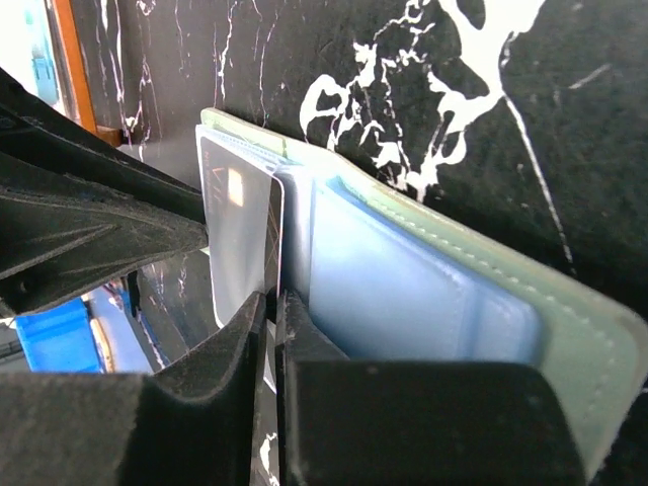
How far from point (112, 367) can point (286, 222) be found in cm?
74.4

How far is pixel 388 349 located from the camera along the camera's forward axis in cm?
10.5

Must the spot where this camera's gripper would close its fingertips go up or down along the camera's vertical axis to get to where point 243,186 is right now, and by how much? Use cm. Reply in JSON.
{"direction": "up", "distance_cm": 3.7}

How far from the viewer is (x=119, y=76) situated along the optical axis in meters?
0.27

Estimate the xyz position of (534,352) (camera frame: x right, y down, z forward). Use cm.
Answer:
(3.5, 1.8, 7.5)

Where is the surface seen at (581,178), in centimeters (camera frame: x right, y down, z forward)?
(4.2, -1.0, 7.4)

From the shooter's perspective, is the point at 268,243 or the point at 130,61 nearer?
the point at 268,243

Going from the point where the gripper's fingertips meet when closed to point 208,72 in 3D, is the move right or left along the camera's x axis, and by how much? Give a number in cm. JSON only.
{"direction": "left", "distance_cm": 2.7}

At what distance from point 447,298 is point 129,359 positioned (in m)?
0.57

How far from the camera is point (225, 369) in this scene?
0.263 feet

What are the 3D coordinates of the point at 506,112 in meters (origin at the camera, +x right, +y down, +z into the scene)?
(0.033, -0.023, 0.081)

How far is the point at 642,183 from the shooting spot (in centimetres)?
6.7

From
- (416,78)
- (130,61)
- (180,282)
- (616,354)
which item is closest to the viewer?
(616,354)

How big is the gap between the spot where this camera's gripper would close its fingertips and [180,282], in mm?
144

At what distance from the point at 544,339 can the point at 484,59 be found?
50mm

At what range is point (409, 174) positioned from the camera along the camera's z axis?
0.335 feet

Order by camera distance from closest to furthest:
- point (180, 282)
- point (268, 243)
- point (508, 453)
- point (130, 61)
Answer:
point (508, 453) < point (268, 243) < point (130, 61) < point (180, 282)

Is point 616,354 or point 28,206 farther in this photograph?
point 28,206

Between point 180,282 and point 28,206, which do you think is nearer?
point 28,206

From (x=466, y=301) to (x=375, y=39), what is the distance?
0.199 feet

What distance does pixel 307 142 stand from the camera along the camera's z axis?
13.0 cm

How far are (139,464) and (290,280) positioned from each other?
9.4cm

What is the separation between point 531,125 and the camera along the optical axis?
7.8 cm

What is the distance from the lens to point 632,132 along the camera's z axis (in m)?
0.07

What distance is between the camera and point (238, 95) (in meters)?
0.15

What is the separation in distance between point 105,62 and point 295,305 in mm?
251

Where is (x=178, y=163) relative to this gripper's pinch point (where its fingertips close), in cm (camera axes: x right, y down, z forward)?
(-5.6, -6.0, 7.1)
